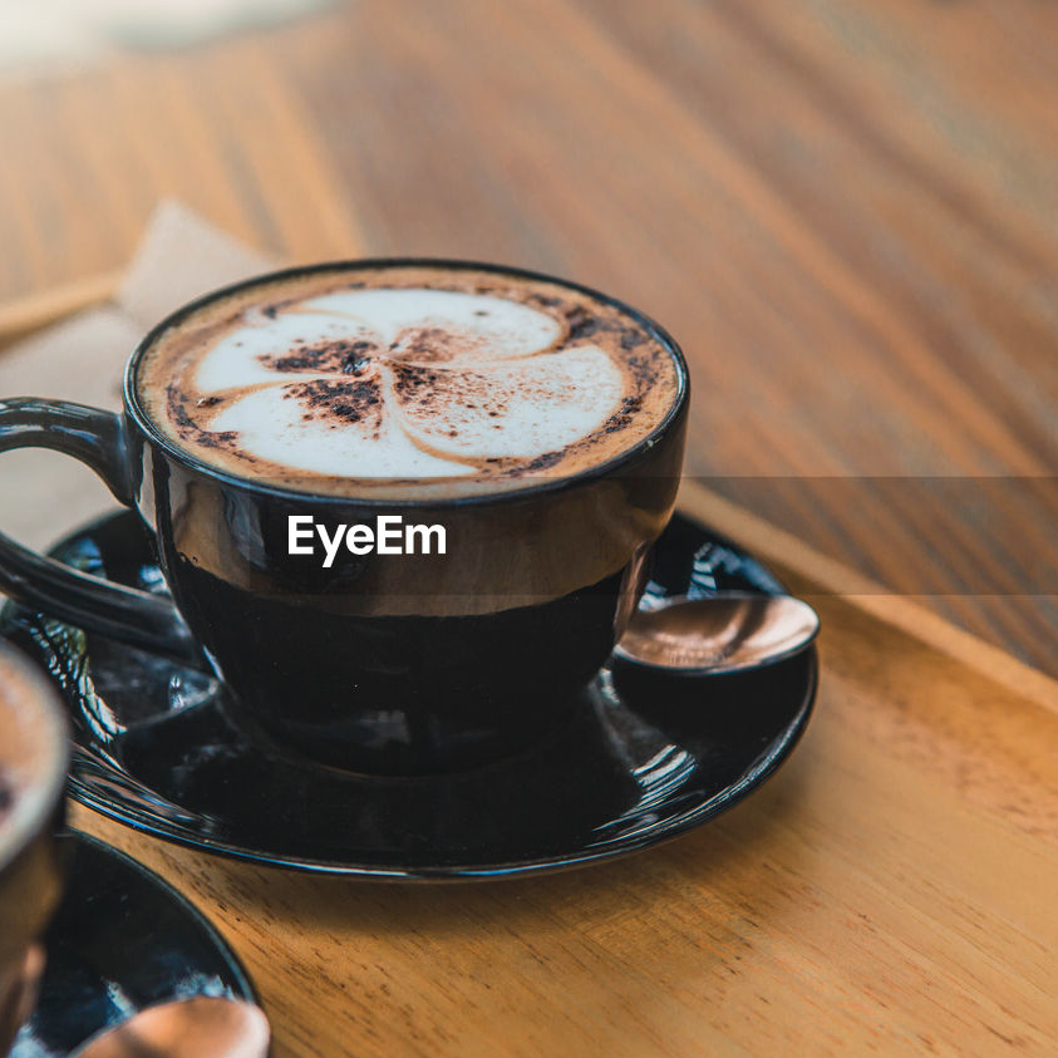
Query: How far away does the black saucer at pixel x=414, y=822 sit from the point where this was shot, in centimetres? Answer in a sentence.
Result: Looking through the camera, the black saucer at pixel x=414, y=822 is about 39.0 centimeters away.
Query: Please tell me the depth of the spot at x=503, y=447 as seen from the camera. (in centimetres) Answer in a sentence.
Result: The z-distance from the camera to the spot at x=503, y=447 is 38.3 centimeters.
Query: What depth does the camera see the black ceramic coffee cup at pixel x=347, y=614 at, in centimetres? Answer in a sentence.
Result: As far as I can tell, the black ceramic coffee cup at pixel x=347, y=614 is 37.7 centimeters from the camera.
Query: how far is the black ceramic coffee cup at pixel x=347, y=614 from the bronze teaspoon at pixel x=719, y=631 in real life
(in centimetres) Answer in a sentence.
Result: The actual distance between the bronze teaspoon at pixel x=719, y=631 and the black ceramic coffee cup at pixel x=347, y=614 is close to 8.9 centimeters.
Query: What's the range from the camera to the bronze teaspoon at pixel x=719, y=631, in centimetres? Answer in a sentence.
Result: Seen from the camera, the bronze teaspoon at pixel x=719, y=631 lies at a depth of 43.4 centimeters.
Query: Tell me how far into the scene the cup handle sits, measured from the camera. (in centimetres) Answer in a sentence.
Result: The distance between the lens and the cup handle is 40.9 centimeters.
